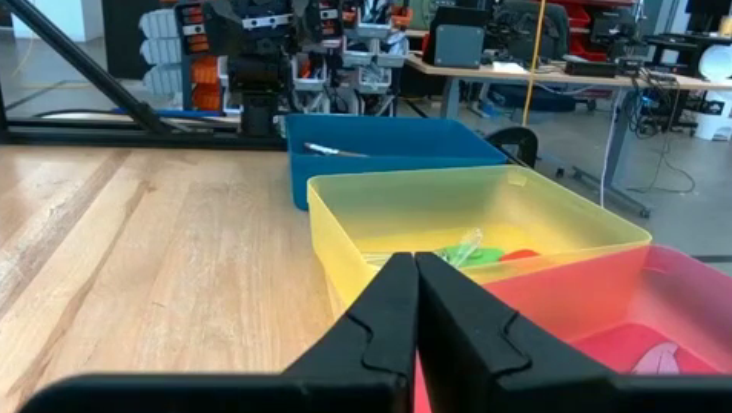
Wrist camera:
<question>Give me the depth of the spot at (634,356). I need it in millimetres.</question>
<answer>It's 376 millimetres away.</answer>
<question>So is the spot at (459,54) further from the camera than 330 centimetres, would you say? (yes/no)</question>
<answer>No.</answer>
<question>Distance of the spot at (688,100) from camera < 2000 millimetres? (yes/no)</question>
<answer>No.</answer>
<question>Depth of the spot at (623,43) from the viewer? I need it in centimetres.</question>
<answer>Roughly 300.8 centimetres.</answer>
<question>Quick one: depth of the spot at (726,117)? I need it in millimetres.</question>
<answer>4375 millimetres, roughly.</answer>
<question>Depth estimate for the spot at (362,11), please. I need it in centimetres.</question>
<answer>About 215.2 centimetres.</answer>
